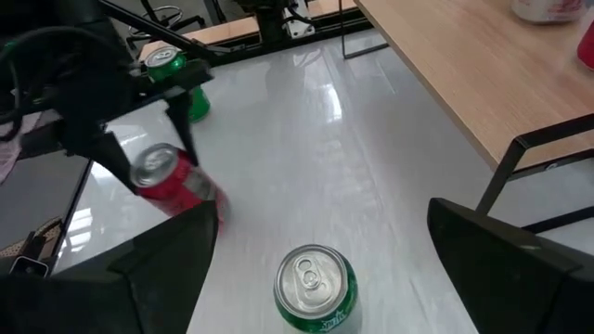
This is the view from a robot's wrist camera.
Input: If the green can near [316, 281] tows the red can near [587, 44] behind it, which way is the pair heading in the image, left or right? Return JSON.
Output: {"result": "left"}
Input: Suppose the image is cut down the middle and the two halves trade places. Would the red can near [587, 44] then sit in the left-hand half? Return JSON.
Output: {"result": "yes"}
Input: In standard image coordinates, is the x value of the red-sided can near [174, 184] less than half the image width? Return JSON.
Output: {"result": "yes"}
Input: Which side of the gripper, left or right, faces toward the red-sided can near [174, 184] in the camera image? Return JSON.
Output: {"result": "left"}
